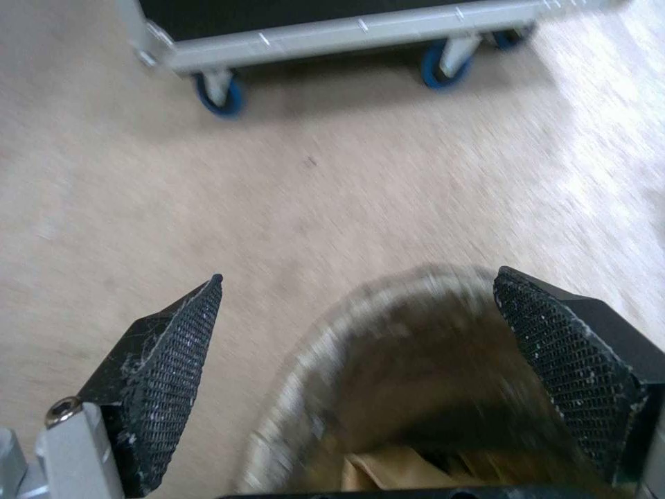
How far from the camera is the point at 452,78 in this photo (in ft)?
2.138

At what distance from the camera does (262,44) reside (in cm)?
50.7

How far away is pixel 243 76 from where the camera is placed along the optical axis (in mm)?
710

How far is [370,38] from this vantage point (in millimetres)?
500

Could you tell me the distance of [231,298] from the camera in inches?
19.72

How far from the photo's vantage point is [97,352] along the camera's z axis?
47.3 cm

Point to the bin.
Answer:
(305, 367)

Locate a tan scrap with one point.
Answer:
(388, 472)
